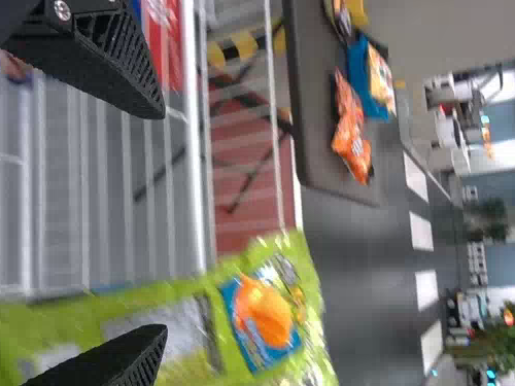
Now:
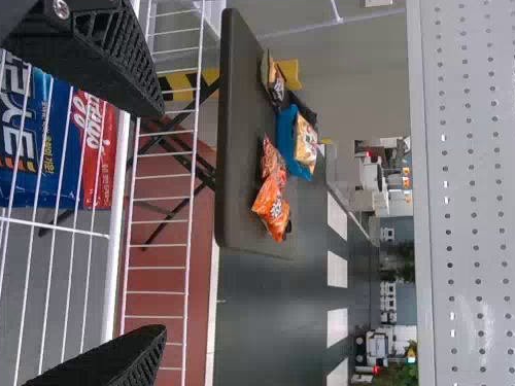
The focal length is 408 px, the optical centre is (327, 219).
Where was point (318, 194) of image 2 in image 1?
[394, 154]
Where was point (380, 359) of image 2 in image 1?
[474, 321]
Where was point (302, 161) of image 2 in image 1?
[378, 97]
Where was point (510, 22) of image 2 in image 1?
out of view
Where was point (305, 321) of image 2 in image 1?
[394, 284]
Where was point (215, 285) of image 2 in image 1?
hidden
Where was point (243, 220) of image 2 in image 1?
[324, 159]
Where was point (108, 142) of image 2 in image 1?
[171, 12]
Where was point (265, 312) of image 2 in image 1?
[353, 275]
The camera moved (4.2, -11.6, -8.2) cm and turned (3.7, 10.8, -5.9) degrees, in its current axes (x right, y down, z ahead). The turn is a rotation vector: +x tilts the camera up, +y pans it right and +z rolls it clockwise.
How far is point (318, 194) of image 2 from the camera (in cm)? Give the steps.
Same point in image 1: (394, 154)
Lens distortion: small
Corrected for the turn = (394, 154) rotated by (-3.7, -10.8, 5.9) degrees = (321, 185)
Disparity in y = 185 - 194 = -9 px, too small to triangulate
Depth ≈ 590.2 cm
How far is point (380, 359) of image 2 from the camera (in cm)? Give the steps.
Same point in image 1: (474, 321)
Lens distortion: small
Corrected for the turn = (474, 321) rotated by (-3.7, -10.8, 5.9) degrees = (382, 355)
Disparity in y = 355 - 359 = -4 px, too small to triangulate
Depth ≈ 839.5 cm
